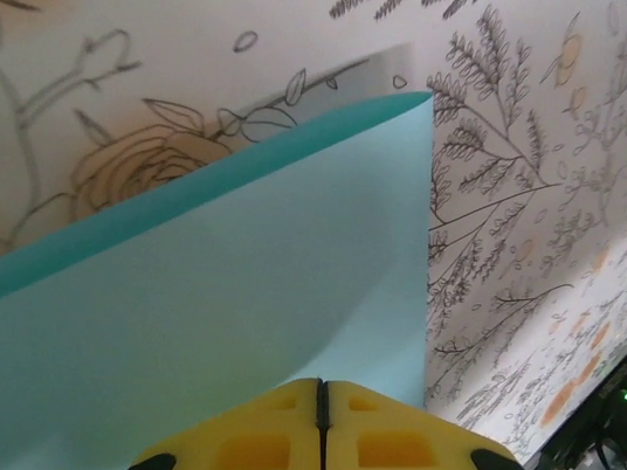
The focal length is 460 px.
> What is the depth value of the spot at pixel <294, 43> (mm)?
approx. 74 mm
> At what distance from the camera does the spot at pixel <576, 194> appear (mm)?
approx. 174 mm
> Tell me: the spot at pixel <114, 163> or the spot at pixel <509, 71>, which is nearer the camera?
the spot at pixel <114, 163>
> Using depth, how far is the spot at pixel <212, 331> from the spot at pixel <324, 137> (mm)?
approx. 38 mm
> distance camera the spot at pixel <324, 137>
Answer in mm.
approx. 79 mm
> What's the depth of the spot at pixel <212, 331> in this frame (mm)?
approx. 76 mm
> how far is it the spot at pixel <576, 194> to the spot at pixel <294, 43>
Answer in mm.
approx. 146 mm
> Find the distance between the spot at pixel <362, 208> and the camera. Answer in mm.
approx. 88 mm
